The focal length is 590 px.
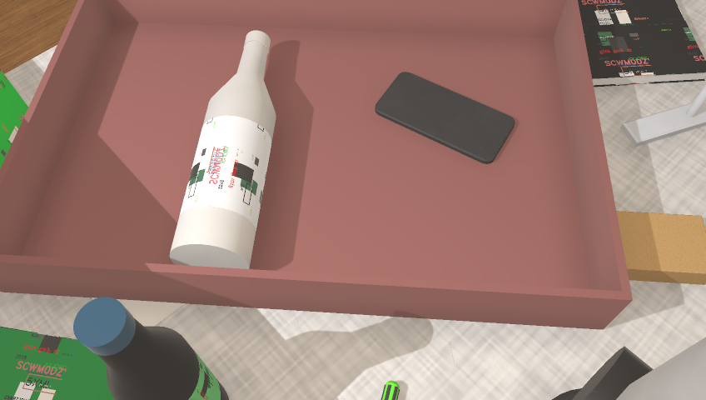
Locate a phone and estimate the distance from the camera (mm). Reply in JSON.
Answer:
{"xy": [445, 117], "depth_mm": 698}

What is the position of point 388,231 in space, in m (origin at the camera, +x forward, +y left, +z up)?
(0.630, -0.037, -0.033)

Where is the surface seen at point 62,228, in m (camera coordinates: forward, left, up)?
(0.638, 0.312, -0.031)

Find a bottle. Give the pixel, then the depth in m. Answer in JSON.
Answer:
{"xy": [229, 168], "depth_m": 0.585}

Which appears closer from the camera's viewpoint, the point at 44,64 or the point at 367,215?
the point at 367,215

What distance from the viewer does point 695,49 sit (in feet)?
2.432

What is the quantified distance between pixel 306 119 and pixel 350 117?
0.173 ft

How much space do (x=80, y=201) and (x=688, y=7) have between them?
813 millimetres

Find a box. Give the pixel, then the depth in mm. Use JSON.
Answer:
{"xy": [663, 247], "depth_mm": 588}

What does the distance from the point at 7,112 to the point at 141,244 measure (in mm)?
221

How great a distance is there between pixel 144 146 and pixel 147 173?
0.040m

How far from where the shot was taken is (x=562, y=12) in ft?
2.425

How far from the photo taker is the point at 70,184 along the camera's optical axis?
2.191 feet

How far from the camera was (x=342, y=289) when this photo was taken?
21.05 inches

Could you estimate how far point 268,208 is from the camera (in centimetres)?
64.7

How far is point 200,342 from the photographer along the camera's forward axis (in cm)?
57.3

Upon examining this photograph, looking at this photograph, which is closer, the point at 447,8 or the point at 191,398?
the point at 191,398

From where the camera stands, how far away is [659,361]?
0.556 m

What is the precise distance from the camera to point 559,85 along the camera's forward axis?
2.400 ft

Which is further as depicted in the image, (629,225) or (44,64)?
(44,64)
